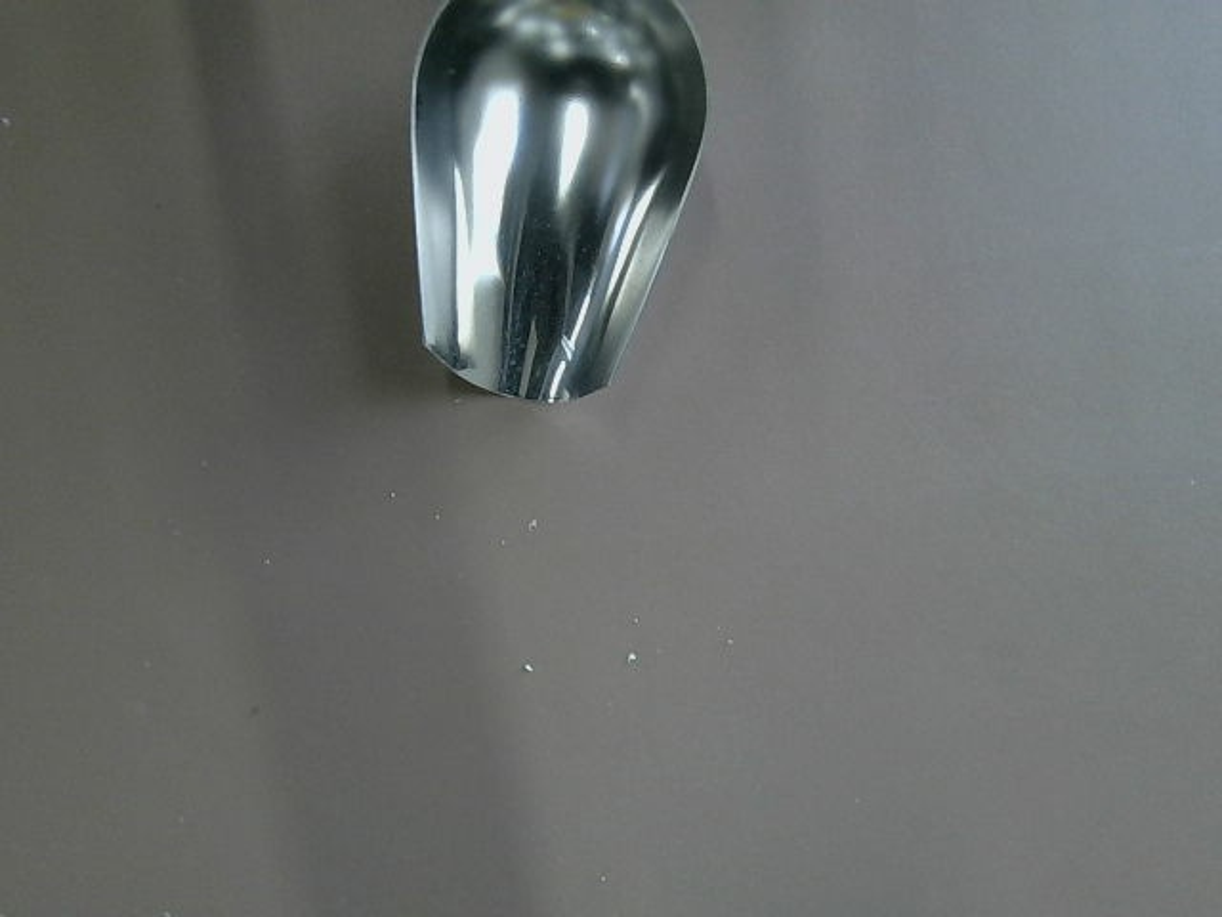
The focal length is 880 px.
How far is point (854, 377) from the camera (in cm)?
32.6
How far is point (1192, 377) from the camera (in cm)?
32.5
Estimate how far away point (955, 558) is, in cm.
32.9
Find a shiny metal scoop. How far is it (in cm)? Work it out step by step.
Location: (558, 119)
Edges: (417, 200), (682, 200)
Size in the image = 682 - 417 = 265 px
Real size ≈ 8.8 cm
Distance from the camera = focal length · real size / size in the image = 880 · 8.8 / 265 = 29.2 cm
